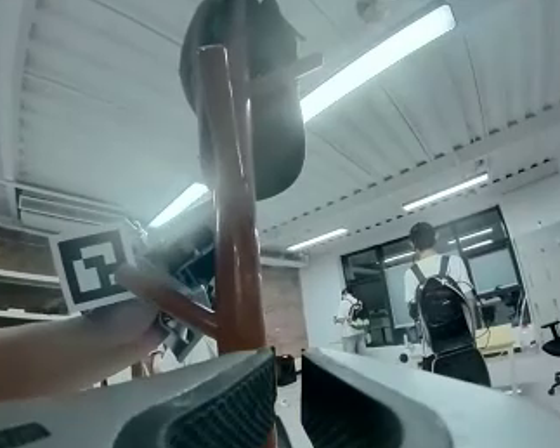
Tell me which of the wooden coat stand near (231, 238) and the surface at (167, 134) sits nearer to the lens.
The wooden coat stand near (231, 238)

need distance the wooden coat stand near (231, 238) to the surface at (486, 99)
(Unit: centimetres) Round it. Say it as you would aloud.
Two hundred ninety-two centimetres

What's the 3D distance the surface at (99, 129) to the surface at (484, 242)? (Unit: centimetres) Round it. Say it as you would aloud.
Five hundred eighty-three centimetres

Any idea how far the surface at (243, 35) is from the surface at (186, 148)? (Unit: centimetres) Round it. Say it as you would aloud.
Two hundred thirty-five centimetres

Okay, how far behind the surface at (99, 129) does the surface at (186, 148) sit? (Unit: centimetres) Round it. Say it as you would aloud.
Forty-four centimetres

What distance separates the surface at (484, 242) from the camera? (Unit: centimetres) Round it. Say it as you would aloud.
Four hundred four centimetres

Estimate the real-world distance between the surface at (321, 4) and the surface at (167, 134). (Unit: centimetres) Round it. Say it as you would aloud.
One hundred sixty-three centimetres

